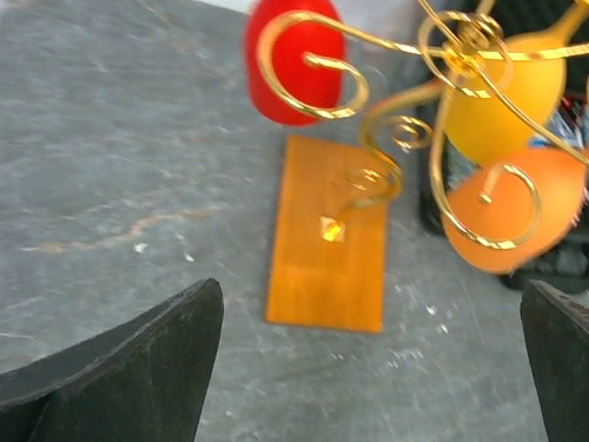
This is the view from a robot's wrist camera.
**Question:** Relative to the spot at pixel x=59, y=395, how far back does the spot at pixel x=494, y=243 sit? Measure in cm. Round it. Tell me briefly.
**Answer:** Around 26 cm deeper.

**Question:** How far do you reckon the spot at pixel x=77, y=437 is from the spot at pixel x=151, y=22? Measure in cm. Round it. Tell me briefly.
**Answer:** Straight line: 62 cm.

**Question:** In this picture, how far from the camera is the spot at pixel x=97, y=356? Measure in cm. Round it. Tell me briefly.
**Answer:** Approximately 10 cm.

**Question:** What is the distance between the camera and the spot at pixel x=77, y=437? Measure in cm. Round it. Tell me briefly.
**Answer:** Close to 8 cm.

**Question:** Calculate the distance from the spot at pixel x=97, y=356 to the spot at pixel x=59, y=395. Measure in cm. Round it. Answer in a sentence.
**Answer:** I get 2 cm.

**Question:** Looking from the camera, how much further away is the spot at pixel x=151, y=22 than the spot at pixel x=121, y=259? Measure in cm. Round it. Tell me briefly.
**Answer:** by 10 cm

